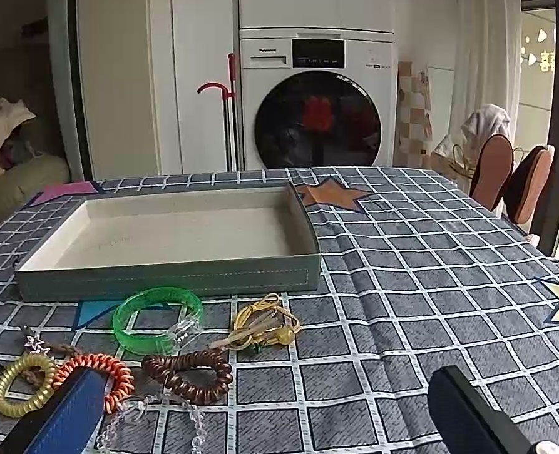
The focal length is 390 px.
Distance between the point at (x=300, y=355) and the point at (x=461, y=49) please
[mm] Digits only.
1405
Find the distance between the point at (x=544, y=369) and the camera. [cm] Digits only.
22.9
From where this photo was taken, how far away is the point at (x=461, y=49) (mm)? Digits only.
1229
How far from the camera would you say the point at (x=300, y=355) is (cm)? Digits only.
26.3
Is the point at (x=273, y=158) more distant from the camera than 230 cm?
no
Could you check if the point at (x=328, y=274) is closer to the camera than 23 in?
yes
